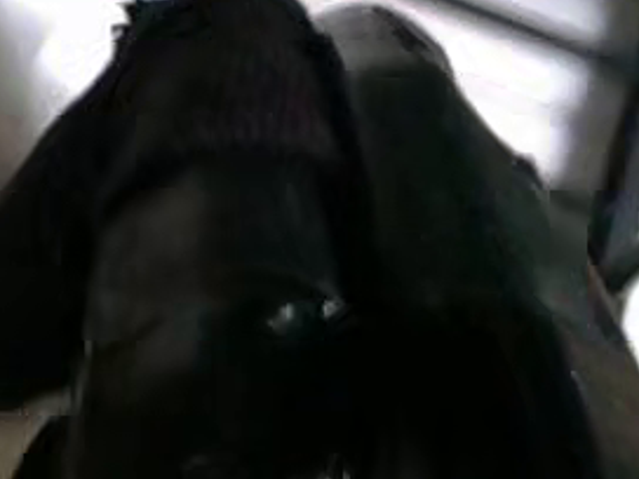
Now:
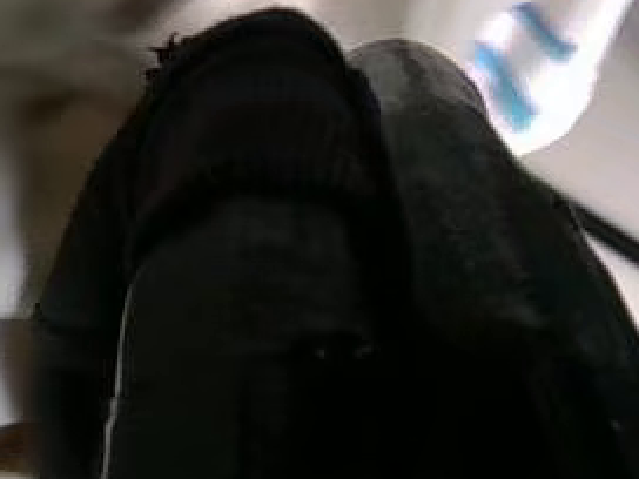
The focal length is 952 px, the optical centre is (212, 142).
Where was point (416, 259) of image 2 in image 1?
on the gripper
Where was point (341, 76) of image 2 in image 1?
on the gripper
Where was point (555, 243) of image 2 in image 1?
on the gripper
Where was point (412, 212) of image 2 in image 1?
on the gripper
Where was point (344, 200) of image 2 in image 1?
on the gripper
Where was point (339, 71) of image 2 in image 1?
on the gripper
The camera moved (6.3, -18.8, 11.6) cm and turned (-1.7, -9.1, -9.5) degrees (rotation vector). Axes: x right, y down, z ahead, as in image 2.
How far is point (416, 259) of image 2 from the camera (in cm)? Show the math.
In image 1: it moves with the camera, so can't triangulate
Estimated depth ≈ 6.0 cm
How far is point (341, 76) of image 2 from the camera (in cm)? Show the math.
In image 1: it moves with the camera, so can't triangulate
Estimated depth ≈ 7.3 cm
